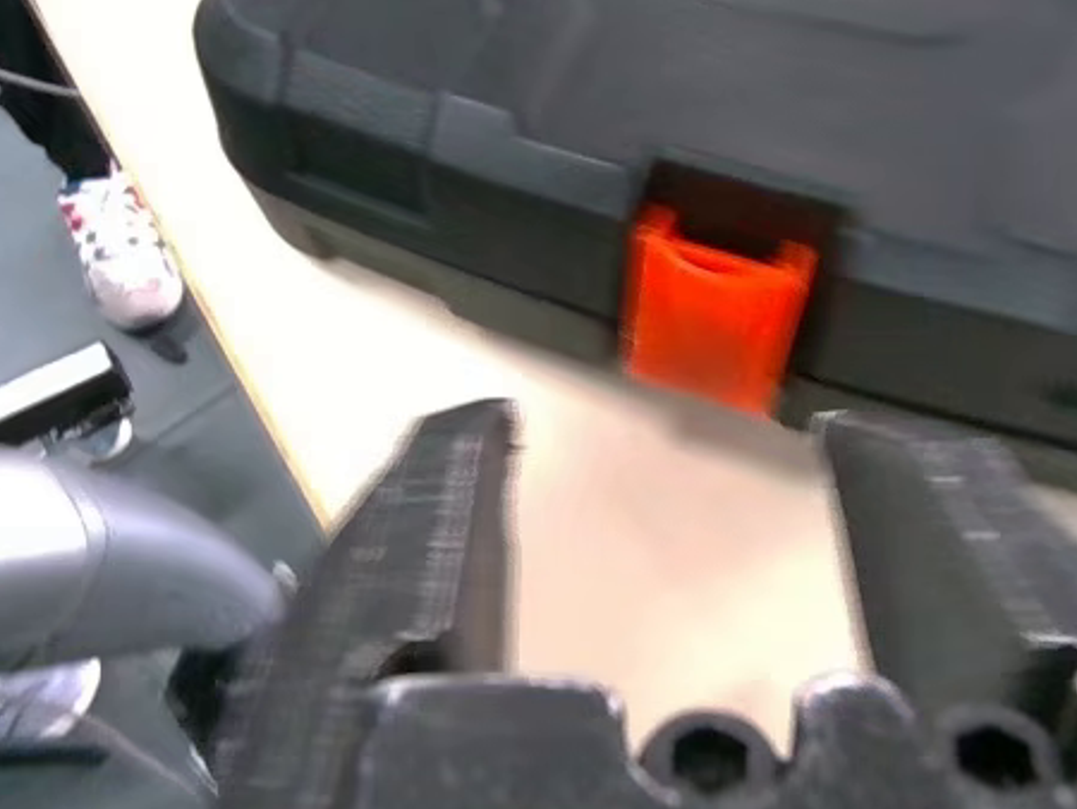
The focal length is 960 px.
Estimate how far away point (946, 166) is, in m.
0.161
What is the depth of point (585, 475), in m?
0.195
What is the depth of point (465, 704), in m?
0.061
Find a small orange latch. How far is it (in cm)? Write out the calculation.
Pixel: (716, 314)
Edge pixels: (631, 285), (794, 333)
Apparent size = sqrt((794 - 631)^2 + (333 - 285)^2) = 170 px
Physical size: about 2.9 cm
Depth = focal length * physical size / apparent size = 960 * 2.9 / 170 = 16.4 cm
